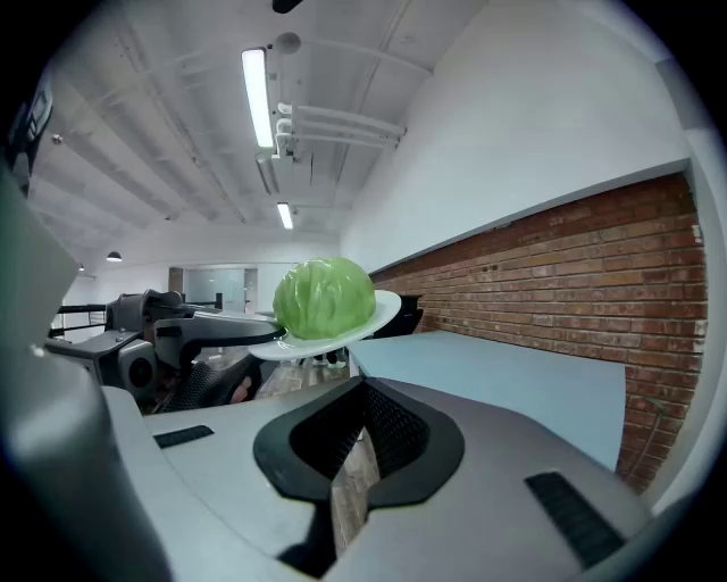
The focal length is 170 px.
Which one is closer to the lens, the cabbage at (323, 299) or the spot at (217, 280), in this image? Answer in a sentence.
Of the two, the cabbage at (323, 299) and the spot at (217, 280), the one nearest the camera is the cabbage at (323, 299).
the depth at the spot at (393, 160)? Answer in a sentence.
From the viewpoint of this photo, the spot at (393, 160) is 1.690 meters away.
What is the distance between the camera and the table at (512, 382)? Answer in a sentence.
The estimated depth of the table at (512, 382) from the camera is 0.415 meters.
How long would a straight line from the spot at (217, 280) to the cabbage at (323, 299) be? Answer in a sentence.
Taking depth into account, the spot at (217, 280) and the cabbage at (323, 299) are 5.429 meters apart.
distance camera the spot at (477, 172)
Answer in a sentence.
The depth of the spot at (477, 172) is 0.759 meters.
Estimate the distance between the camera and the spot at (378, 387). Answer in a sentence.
The distance from the camera to the spot at (378, 387) is 0.092 meters.
